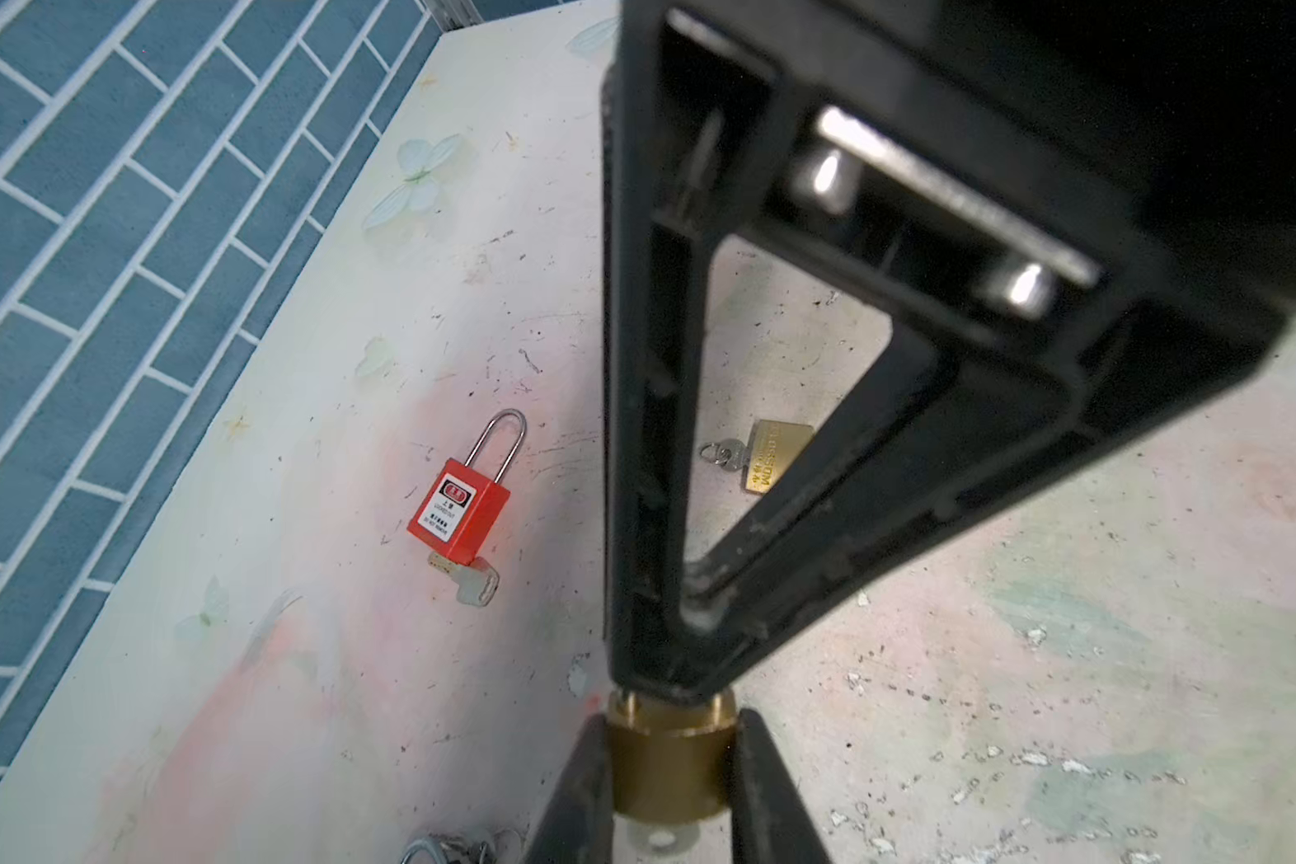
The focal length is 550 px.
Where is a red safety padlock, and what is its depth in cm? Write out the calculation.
Pixel: (456, 515)
Edge pixels: (446, 462), (507, 499)
Size in the image = √((507 - 446)² + (499 - 462)²) = 71 px
Physical size ≈ 4.2 cm
Distance = focal length × physical size / size in the image = 550 × 4.2 / 71 = 32.5 cm
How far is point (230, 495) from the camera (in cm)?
41.8
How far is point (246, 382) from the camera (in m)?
0.47
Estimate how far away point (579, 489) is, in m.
0.31
